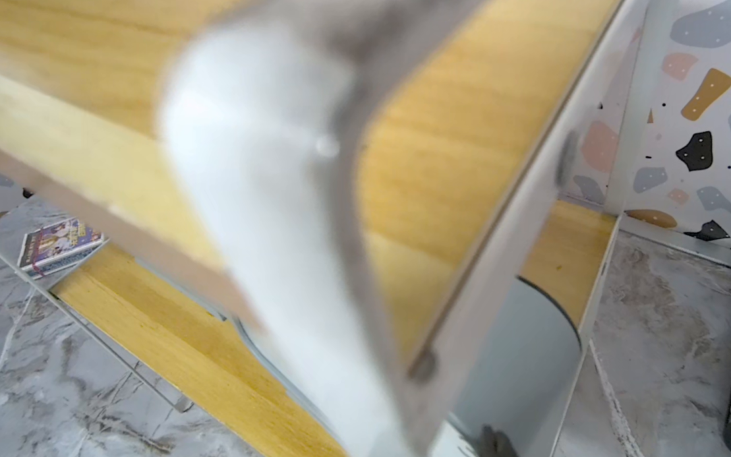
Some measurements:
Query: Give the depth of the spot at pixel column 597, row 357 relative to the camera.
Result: Roughly 358 millimetres from the viewpoint.
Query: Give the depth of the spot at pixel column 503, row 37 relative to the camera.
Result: Roughly 68 millimetres from the viewpoint.
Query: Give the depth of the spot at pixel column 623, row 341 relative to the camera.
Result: Roughly 360 millimetres from the viewpoint.
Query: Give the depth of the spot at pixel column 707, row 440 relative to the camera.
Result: Roughly 299 millimetres from the viewpoint.
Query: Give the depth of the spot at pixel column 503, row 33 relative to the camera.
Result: Roughly 69 millimetres from the viewpoint.
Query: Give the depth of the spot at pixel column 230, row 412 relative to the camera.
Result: Roughly 231 millimetres from the viewpoint.
